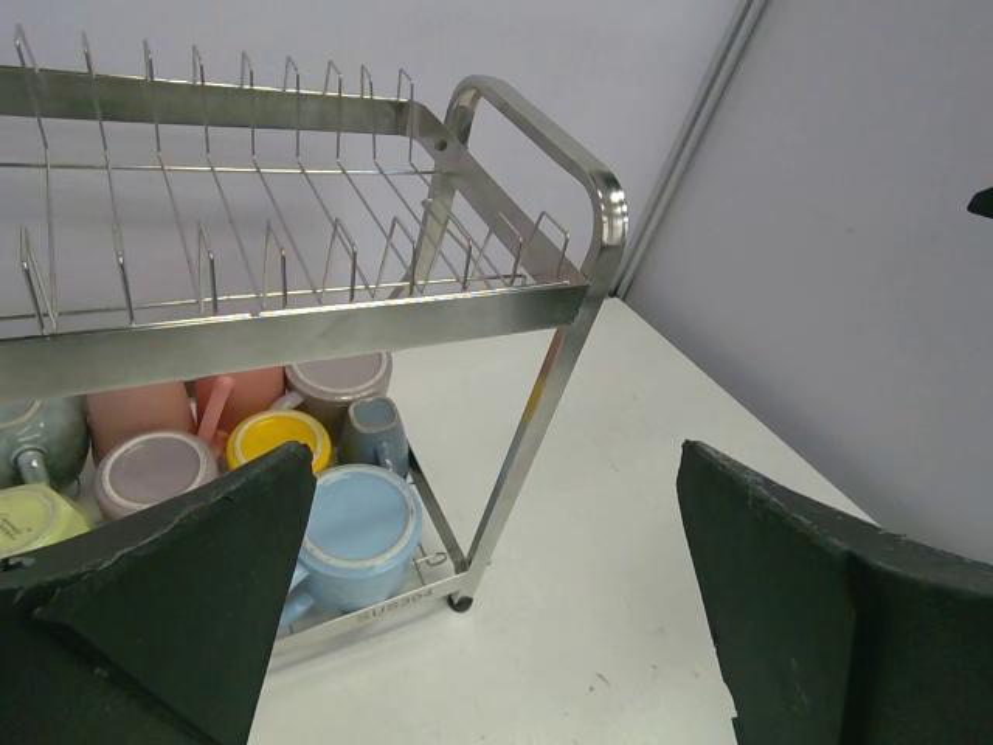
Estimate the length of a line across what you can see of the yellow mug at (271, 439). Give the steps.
True size: about 8.1 cm
Edge pixels: (229, 436), (331, 444)
Size in pixels = sqrt((331 - 229)^2 + (444 - 436)^2) = 102 px
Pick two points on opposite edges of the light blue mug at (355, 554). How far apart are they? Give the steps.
True size: about 11.3 cm
Edge pixels: (341, 611), (379, 467)
Size in pixels = sqrt((379 - 341)^2 + (611 - 467)^2) = 149 px
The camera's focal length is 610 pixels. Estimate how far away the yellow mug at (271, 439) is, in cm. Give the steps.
Depth = focal length * true size / size in pixels = 610 * 8.1 / 102 = 48.4 cm
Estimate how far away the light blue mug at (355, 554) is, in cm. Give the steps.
Depth = focal length * true size / size in pixels = 610 * 11.3 / 149 = 46.3 cm
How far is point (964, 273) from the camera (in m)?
0.69
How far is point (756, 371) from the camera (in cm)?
93.3
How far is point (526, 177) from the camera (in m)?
0.78
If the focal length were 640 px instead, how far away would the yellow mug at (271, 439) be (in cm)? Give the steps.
Depth = focal length * true size / size in pixels = 640 * 8.1 / 102 = 50.8 cm
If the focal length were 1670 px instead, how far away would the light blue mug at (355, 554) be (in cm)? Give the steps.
Depth = focal length * true size / size in pixels = 1670 * 11.3 / 149 = 126.7 cm
